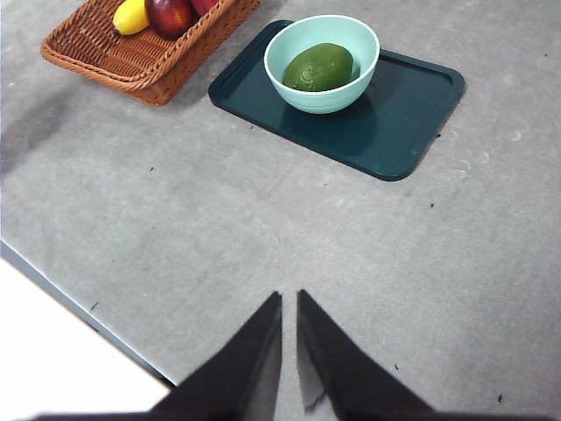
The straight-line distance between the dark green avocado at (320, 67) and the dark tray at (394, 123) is ninety-nine millimetres.
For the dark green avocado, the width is sixty-seven millimetres.
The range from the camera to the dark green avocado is four hundred nine millimetres.
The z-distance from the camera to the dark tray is four hundred twenty-three millimetres.
